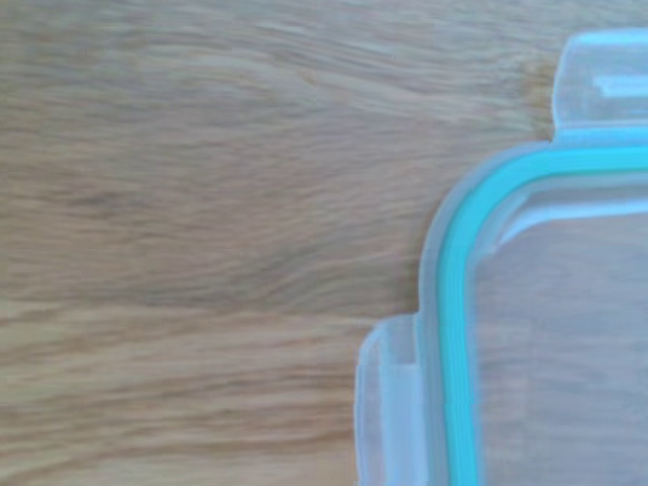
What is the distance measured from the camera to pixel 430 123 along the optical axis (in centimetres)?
18.4

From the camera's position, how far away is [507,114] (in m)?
0.19

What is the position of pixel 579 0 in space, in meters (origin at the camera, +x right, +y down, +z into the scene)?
(0.069, -0.065, 0.196)

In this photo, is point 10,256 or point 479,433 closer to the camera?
point 10,256

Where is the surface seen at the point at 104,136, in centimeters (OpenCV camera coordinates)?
(-4.9, -2.4, 16.3)

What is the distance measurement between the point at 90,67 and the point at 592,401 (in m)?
0.15

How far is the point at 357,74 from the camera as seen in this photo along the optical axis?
179mm

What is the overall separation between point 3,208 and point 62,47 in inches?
1.48

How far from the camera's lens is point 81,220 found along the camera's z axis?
16.1 centimetres

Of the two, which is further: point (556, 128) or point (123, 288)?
point (556, 128)

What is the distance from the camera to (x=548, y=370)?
19.1 centimetres

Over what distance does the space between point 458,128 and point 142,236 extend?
83mm

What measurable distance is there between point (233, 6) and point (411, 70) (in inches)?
1.83

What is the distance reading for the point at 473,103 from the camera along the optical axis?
187 mm

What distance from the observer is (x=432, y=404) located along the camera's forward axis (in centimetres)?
18.0

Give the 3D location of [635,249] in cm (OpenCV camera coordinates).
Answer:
(8.5, 0.2, 19.8)

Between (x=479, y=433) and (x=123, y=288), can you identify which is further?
(x=479, y=433)

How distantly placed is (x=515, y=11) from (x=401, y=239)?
0.07 m

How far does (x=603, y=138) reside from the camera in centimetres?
19.5

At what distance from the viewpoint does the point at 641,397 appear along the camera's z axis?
0.20 m
